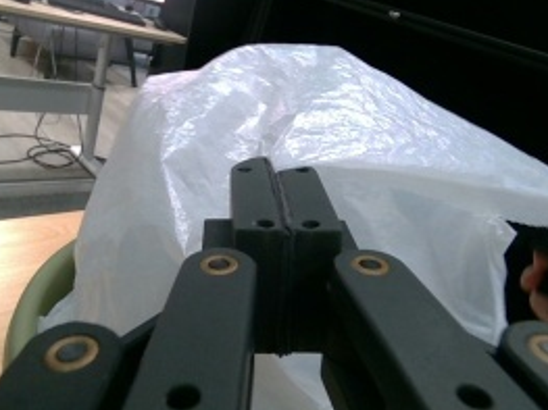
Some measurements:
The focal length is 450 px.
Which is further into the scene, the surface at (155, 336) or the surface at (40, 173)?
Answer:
surface at (40, 173)
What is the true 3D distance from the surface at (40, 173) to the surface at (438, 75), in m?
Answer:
1.65
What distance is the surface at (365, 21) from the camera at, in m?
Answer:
1.38
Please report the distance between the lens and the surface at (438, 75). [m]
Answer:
1.26
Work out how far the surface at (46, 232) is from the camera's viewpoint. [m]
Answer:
0.55
